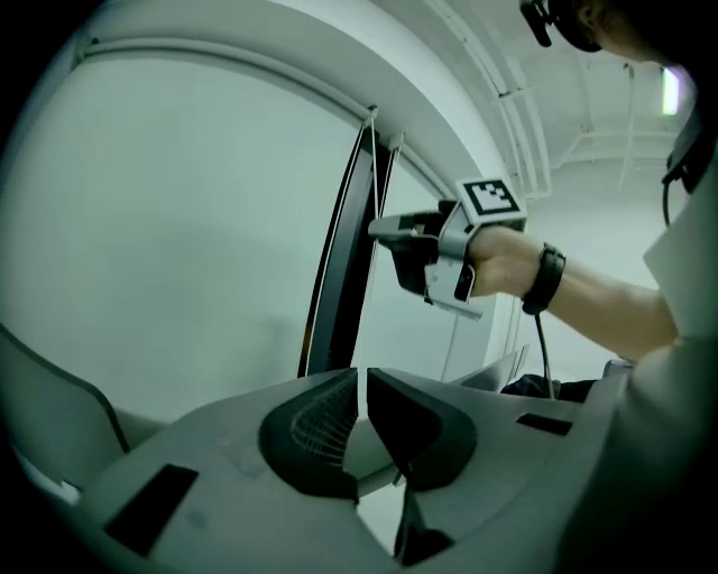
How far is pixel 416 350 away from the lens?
0.706 metres

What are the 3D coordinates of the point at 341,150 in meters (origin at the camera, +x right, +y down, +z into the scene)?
(-0.061, -0.410, 0.433)

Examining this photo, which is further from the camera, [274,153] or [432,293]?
[274,153]

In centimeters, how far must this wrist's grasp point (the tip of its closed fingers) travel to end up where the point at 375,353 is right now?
49.0

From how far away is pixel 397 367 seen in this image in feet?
2.095

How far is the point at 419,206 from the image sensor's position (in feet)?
2.145

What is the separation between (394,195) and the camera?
570 millimetres

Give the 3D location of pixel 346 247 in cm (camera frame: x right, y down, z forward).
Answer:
(-4.8, -11.8, 51.0)

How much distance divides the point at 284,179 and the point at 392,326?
22.24 inches

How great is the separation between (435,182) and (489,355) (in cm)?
96.8

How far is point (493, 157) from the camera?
841 mm

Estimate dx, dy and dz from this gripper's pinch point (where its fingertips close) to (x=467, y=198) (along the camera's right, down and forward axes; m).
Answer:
(0.102, -0.144, 0.040)

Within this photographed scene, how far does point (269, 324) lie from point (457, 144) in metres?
0.885

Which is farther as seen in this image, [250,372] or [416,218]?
[250,372]

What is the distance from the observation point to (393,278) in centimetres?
58.8

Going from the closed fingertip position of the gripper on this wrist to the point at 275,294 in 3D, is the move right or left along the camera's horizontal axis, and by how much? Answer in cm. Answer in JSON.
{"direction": "left", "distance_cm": 20.9}

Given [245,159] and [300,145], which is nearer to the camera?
[245,159]

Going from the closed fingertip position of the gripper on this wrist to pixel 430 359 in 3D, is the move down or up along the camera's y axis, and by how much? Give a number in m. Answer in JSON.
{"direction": "down", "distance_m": 0.320}

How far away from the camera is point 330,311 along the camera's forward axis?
494mm

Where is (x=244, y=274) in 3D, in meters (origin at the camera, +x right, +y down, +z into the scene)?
(-0.256, -0.025, 0.327)

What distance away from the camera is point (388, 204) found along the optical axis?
555 mm

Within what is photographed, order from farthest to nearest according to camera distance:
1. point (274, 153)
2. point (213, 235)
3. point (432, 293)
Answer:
point (274, 153) > point (213, 235) > point (432, 293)

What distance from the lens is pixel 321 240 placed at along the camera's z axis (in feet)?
1.406

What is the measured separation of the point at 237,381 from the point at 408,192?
83.0cm

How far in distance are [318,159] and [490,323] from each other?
3.385ft

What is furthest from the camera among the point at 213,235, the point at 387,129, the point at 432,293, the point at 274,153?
the point at 387,129

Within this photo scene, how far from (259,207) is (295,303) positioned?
24.1cm
